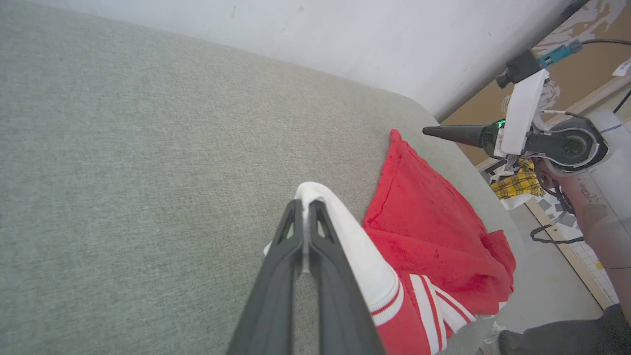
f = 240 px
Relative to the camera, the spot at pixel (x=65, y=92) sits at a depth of 7 inches.
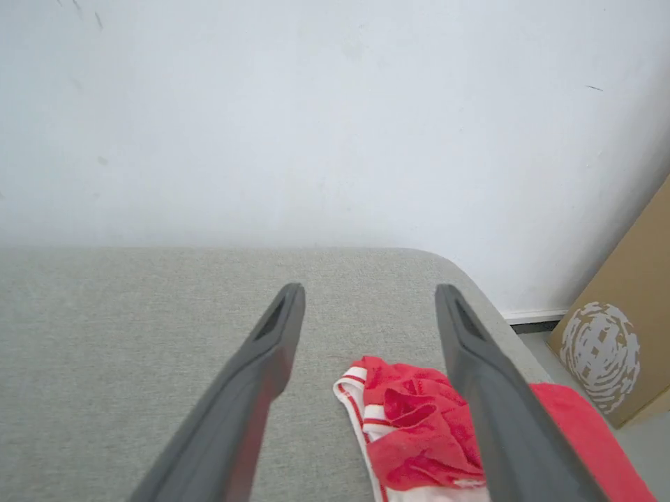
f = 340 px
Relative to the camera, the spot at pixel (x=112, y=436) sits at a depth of 8 inches.
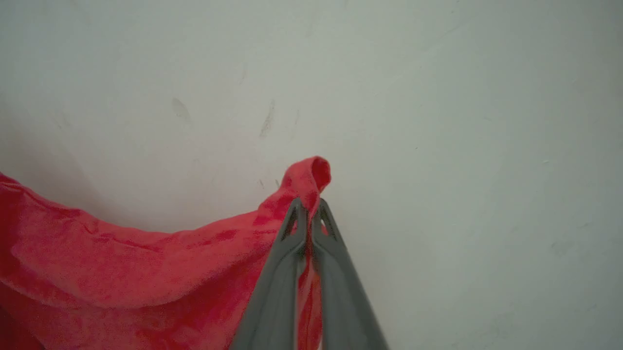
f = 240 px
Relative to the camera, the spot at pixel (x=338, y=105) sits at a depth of 7 inches.
